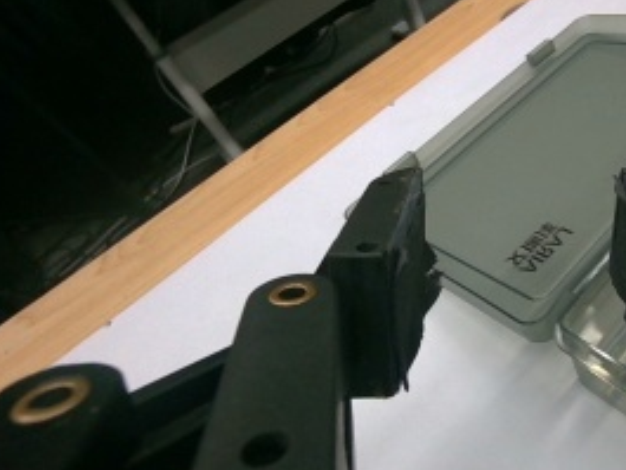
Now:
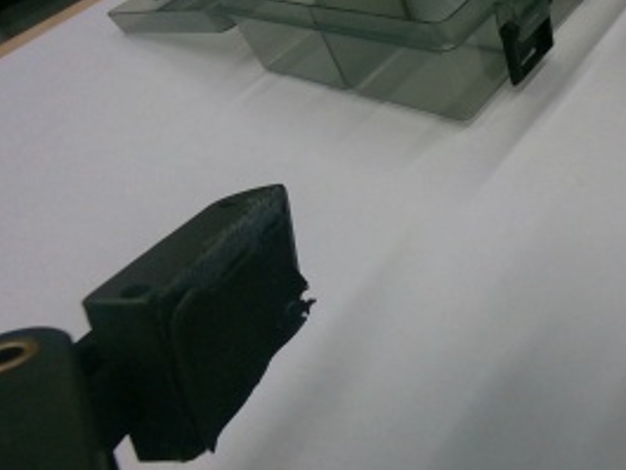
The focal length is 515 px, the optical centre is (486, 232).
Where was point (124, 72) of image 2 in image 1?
hidden
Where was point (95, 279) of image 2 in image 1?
out of view
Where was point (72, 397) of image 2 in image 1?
on the gripper
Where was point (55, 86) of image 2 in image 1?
hidden
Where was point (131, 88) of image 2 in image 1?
hidden
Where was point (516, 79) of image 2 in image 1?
out of view
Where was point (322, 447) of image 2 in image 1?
out of view
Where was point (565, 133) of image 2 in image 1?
out of view
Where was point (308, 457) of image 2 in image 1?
out of view
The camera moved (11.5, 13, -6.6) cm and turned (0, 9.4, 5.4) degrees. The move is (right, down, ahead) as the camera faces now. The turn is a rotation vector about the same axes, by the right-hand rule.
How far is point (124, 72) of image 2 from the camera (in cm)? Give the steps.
Match in image 1: hidden, so can't triangulate
Depth by eye ≈ 28.3 cm
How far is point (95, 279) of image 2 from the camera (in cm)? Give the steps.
Match in image 1: out of view, so can't triangulate
Depth by eye ≈ 18.0 cm
